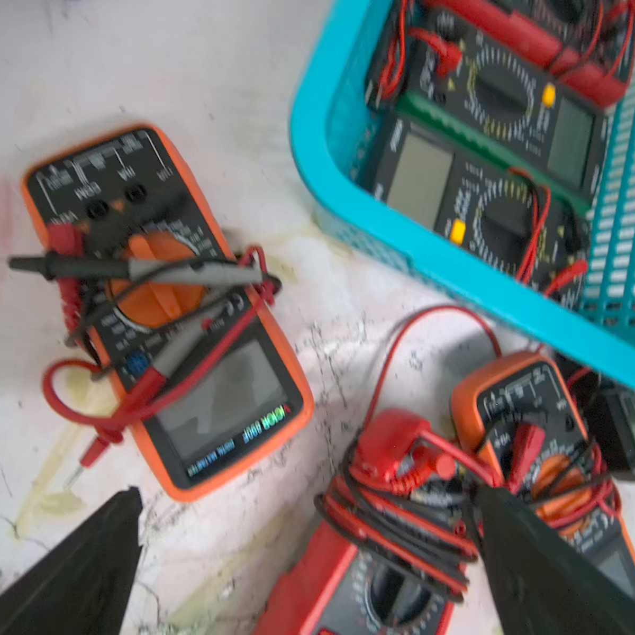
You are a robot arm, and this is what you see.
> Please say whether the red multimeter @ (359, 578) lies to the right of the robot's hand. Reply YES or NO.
YES
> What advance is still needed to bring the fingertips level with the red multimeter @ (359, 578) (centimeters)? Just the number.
3.4
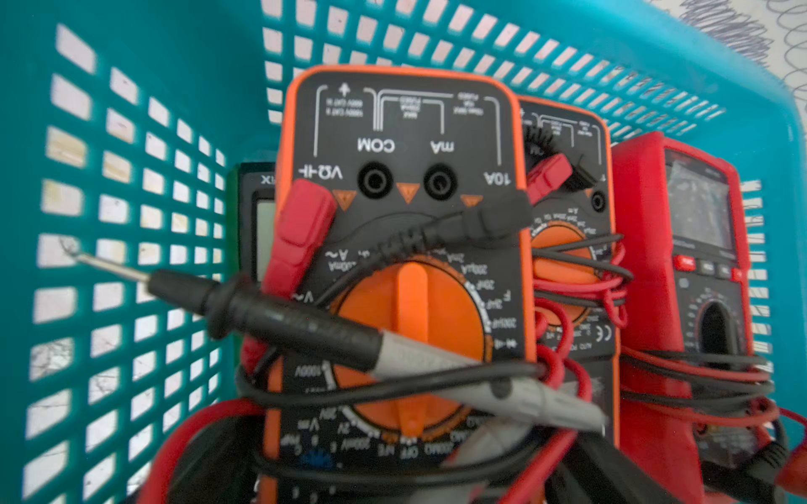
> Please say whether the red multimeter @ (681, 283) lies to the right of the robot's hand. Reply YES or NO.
YES
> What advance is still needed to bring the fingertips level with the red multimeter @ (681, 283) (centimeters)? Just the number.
5.0
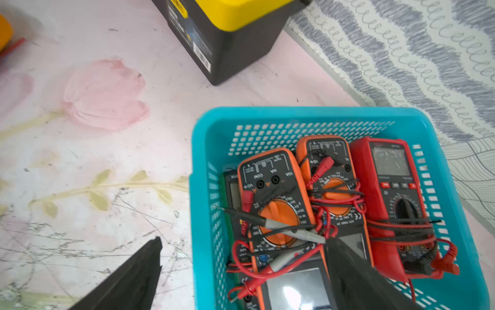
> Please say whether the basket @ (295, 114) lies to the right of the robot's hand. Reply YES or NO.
YES
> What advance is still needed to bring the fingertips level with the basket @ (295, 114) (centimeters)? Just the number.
13.8
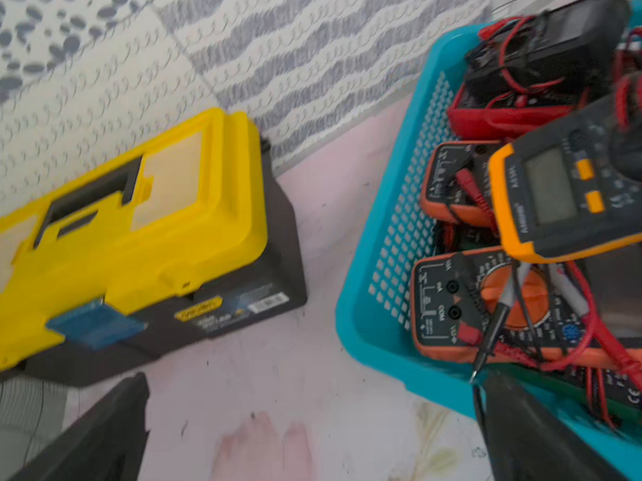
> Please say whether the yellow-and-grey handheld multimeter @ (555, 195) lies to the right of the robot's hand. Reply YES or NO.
YES
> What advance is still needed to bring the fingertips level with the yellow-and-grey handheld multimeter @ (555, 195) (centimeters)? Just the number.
9.7
